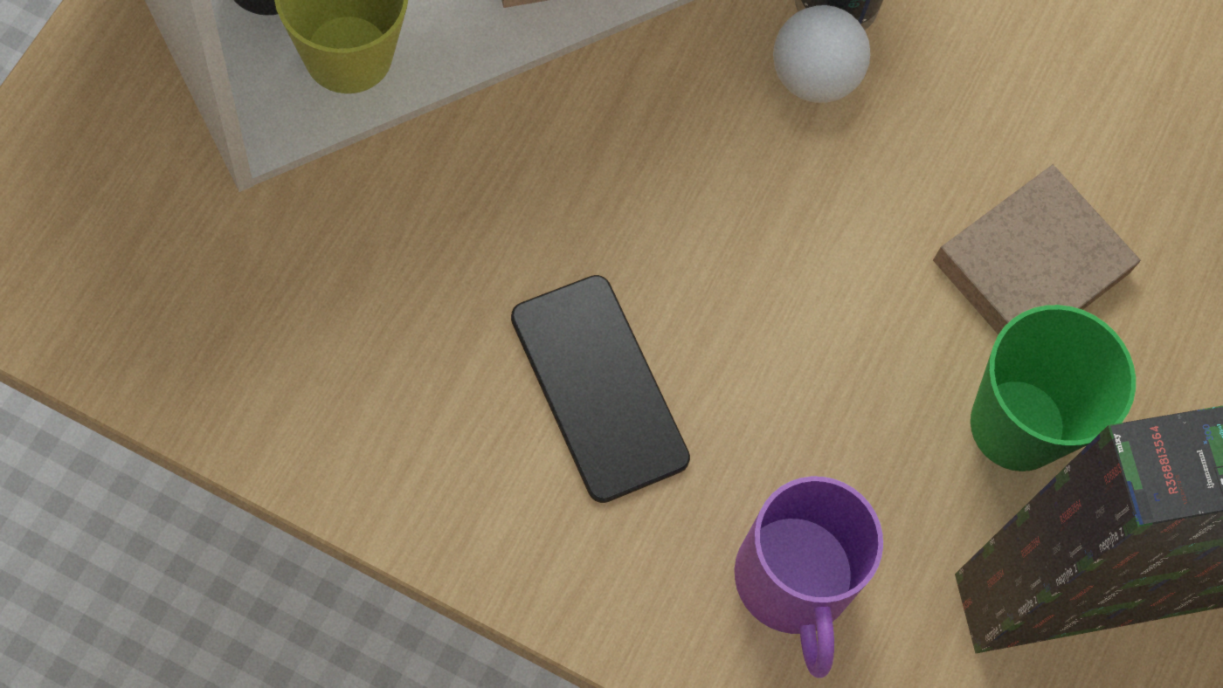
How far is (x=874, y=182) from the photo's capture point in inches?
52.68

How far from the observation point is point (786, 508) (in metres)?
1.22

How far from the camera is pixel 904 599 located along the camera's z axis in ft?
4.05

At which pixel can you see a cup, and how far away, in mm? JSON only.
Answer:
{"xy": [1050, 387], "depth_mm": 1281}

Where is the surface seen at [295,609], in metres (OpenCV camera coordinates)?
(-0.347, 0.292, 2.115)

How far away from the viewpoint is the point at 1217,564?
3.556 ft

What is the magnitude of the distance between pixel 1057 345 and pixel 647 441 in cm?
27.1

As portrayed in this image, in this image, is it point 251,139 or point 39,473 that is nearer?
point 251,139

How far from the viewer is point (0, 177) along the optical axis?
1290 millimetres

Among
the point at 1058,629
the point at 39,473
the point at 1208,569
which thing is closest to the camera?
the point at 1208,569

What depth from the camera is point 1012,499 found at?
1265 mm

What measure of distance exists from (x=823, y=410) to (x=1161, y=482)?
360 millimetres

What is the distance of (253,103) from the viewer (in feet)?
4.30

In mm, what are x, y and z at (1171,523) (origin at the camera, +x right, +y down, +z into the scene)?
(274, 88, 942)

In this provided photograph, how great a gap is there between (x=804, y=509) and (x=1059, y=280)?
0.795 ft

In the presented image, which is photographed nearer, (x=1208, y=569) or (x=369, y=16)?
(x=1208, y=569)

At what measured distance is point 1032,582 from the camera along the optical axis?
1098 mm

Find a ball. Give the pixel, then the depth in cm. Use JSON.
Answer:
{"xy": [821, 54], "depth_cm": 129.9}

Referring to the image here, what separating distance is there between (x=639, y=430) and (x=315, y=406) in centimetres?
21.1
